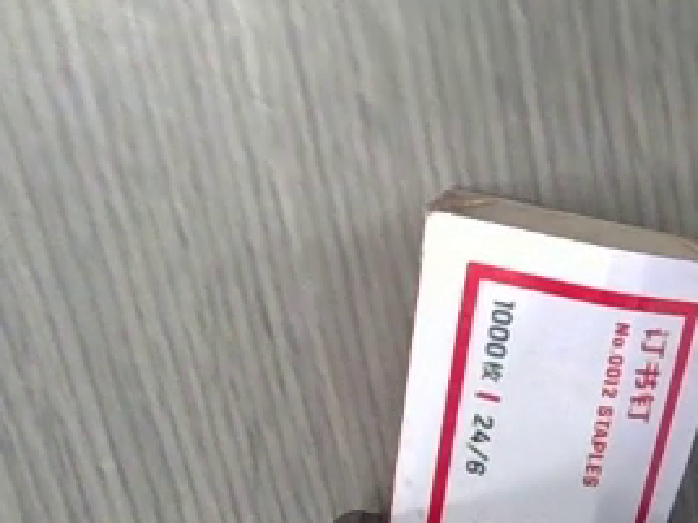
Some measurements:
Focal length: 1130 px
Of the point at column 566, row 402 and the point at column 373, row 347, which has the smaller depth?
Going with the point at column 566, row 402.
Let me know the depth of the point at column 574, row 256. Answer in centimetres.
The depth is 11.8 cm.
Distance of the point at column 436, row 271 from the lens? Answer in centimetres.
The camera is 12.2 cm from the point at column 436, row 271.
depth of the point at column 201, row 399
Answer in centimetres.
It's about 14.9 cm away.
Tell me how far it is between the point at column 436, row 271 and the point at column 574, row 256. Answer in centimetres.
Best guess: 1.5 cm.
